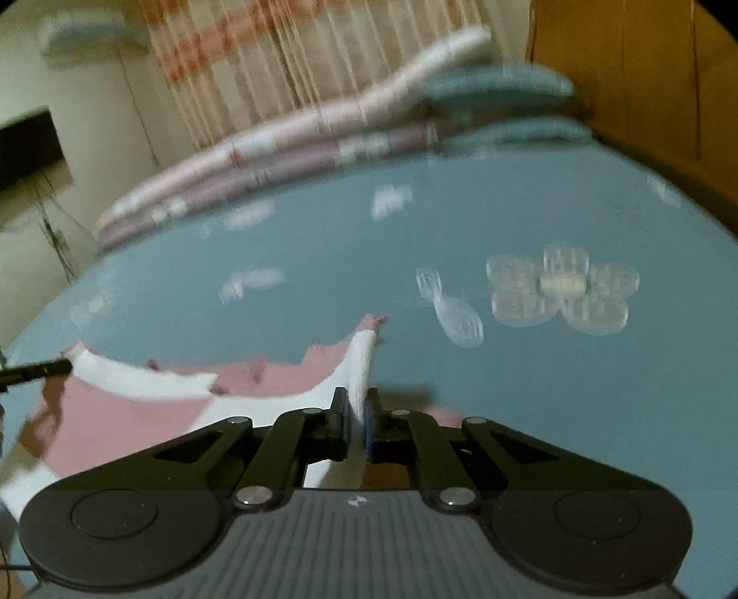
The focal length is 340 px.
Query: The point at (627, 391) and the curtain at pixel (277, 68): which is further from the camera? Format: JSON
Result: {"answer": "curtain at pixel (277, 68)"}
Query: how far away is the point at (374, 191) from the curtain at pixel (277, 68)
(Unit: millimetres) No need to be exact. Format: JSON
Result: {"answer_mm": 2005}
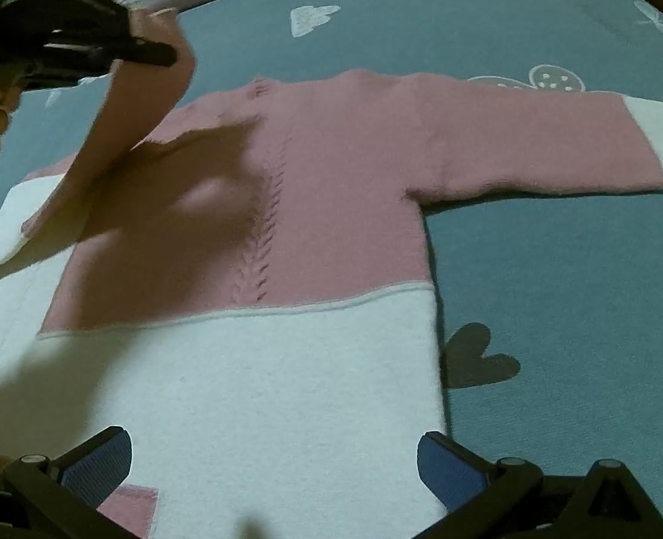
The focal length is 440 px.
Query: The point at (620, 232) and the point at (226, 154): which is further from the camera? Format: JSON
Result: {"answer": "point at (226, 154)"}
Query: how far away is the blue bed sheet at pixel (620, 338) from the point at (306, 41)
(Unit: millimetres) No need to be exact. Format: JSON
Result: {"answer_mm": 464}
